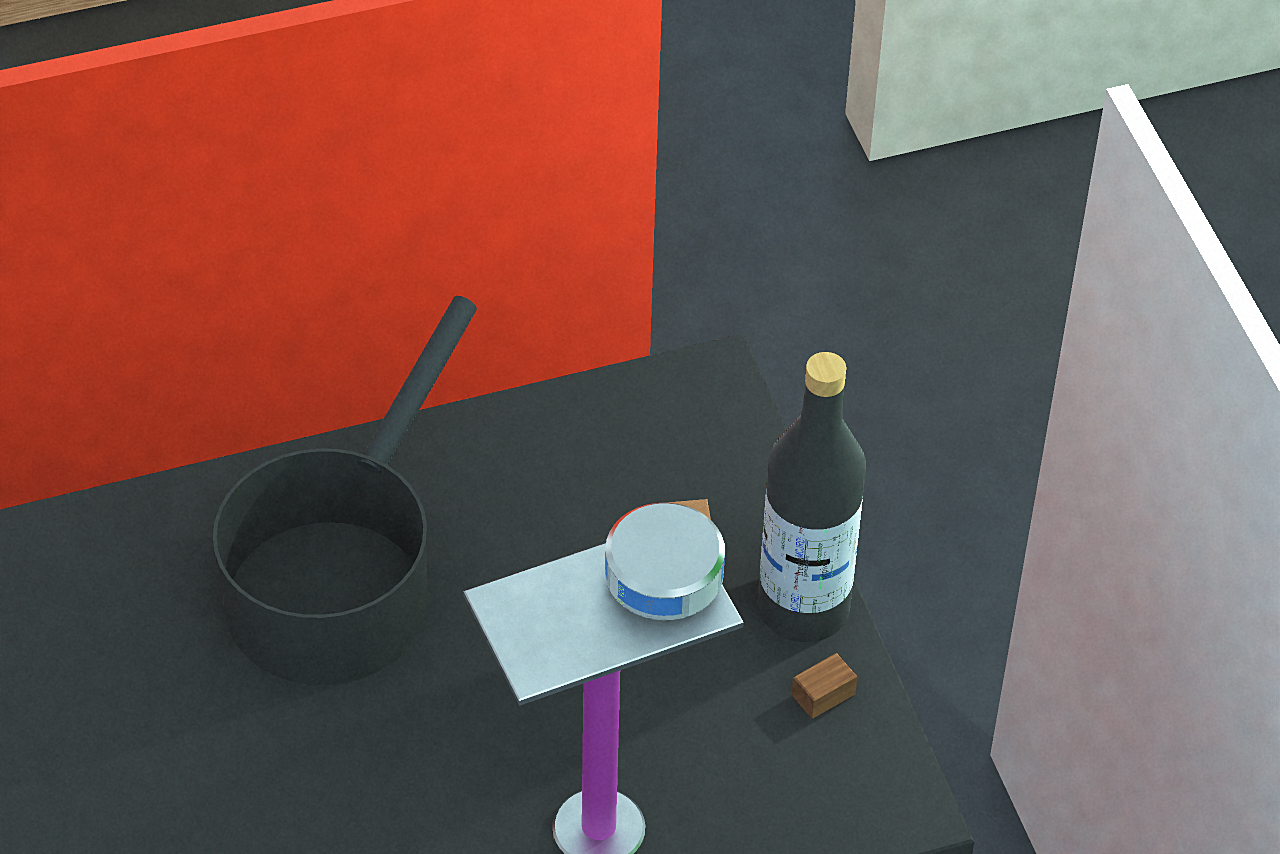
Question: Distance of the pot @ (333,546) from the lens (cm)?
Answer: Approximately 287 cm

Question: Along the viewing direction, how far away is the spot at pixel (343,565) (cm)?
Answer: Approximately 286 cm

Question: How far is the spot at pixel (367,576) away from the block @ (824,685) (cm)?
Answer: Approximately 39 cm

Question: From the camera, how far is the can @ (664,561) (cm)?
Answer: Approximately 246 cm

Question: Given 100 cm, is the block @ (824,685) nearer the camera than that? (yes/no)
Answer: No

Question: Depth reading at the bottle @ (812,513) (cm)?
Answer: Approximately 270 cm

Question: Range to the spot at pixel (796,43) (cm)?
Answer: Approximately 443 cm

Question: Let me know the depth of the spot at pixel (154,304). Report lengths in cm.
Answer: Approximately 317 cm

